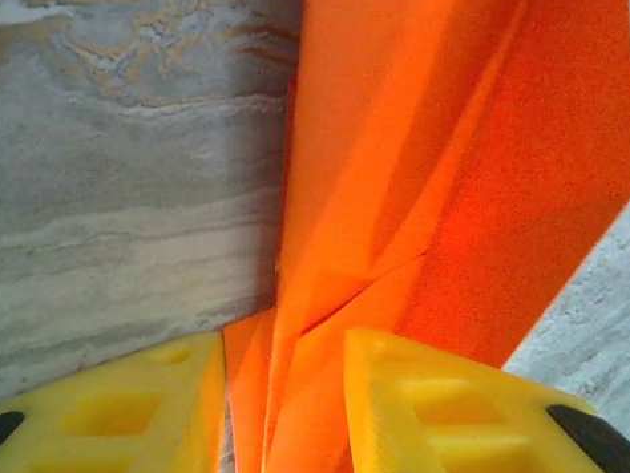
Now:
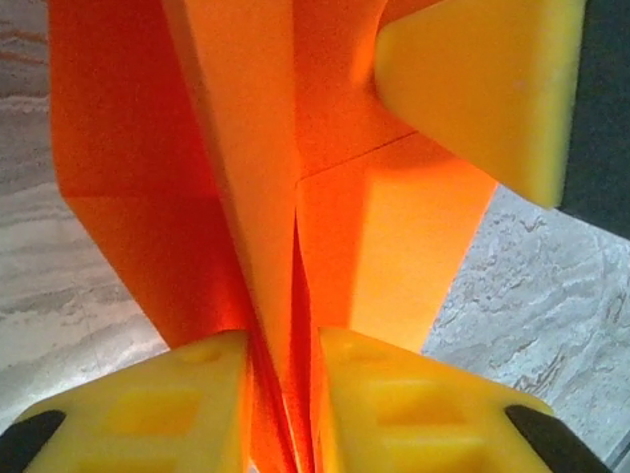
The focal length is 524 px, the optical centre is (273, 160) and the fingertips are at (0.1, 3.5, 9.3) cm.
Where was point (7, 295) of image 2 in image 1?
[214, 298]
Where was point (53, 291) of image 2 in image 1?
[251, 295]
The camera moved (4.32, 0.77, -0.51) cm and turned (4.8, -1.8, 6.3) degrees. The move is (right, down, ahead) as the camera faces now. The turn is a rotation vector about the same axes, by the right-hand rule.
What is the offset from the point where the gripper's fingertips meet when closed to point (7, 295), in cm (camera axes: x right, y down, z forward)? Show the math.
Match in image 1: (214, 298)
Lens distortion: small
With the camera's turn undone = (214, 298) rotated by (-4.8, 1.8, -6.3) degrees = (248, 351)
Disparity in x = 248 - 7 = 241 px
Pixels from centre = 248 - 273 = -25 px
Depth = (focal length * move right - pixels from centre * move ahead) / disparity = (524 * 4.32 - (-25) * (-0.51)) / 241 = (2263.68 - 12.75) / 241 = 2250.93 / 241 = 9.3 cm
Right of the camera = (x - centre x) * depth / focal length = (7 - 273) * 9.3 / 524 = -4.7 cm
Down from the camera = (y - centre y) * depth / focal length = (295 - 160) * 9.3 / 524 = 2.4 cm
Offset = (right, down, depth) - fingertips = (-4.7, 2.4, 9.3) - (0.1, 3.5, 9.3) = (-4.8, -1.1, 0.0) cm
If I closed now, would that point be between the fingertips? maybe
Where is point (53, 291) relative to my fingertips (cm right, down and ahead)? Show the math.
Match in image 1: (251, 295)
Lens distortion: small
With the camera's turn undone = (251, 295) rotated by (-4.8, 1.8, -6.3) degrees = (285, 344)
Disparity in x = 285 - 53 = 232 px
Pixels from centre = 285 - 273 = 12 px
Depth = (focal length * move right - pixels from centre * move ahead) / disparity = (524 * 4.32 - 12 * (-0.51)) / 232 = (2263.68 - (-6.12)) / 232 = 2269.8 / 232 = 9.8 cm
Right of the camera = (x - centre x) * depth / focal length = (53 - 273) * 9.8 / 524 = -4.1 cm
Down from the camera = (y - centre y) * depth / focal length = (291 - 160) * 9.8 / 524 = 2.5 cm
Offset = (right, down, depth) - fingertips = (-4.1, 2.5, 9.8) - (0.1, 3.5, 9.3) = (-4.2, -1.0, 0.5) cm
If I closed now, would that point be between the fingertips? maybe
